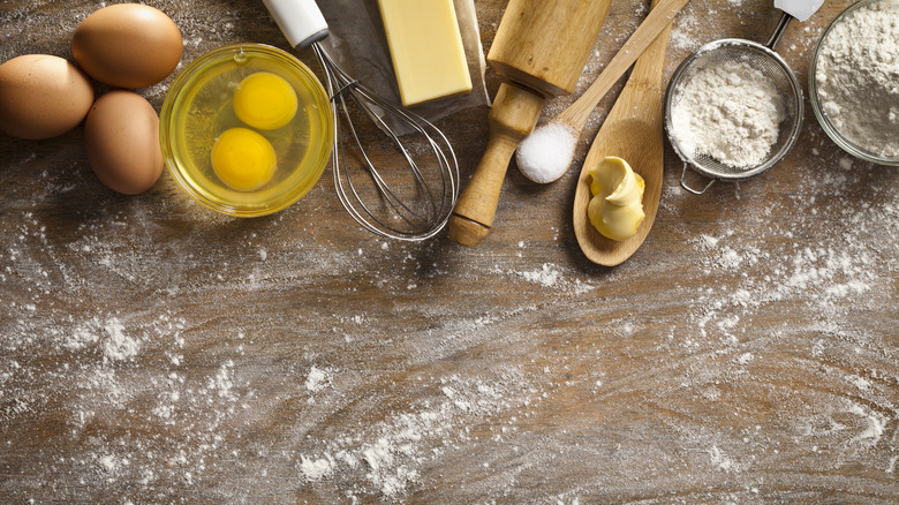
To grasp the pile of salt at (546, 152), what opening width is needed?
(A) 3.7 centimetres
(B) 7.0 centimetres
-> A
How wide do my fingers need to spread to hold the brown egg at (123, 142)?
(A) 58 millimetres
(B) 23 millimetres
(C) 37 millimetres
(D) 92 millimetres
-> C
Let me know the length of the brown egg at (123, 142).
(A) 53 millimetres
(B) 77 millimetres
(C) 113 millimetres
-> A
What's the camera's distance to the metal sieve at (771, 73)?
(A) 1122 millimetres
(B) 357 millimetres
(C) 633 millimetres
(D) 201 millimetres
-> B
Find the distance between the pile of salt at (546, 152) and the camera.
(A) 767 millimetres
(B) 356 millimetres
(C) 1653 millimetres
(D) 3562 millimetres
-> B
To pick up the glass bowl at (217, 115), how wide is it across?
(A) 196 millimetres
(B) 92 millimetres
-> B
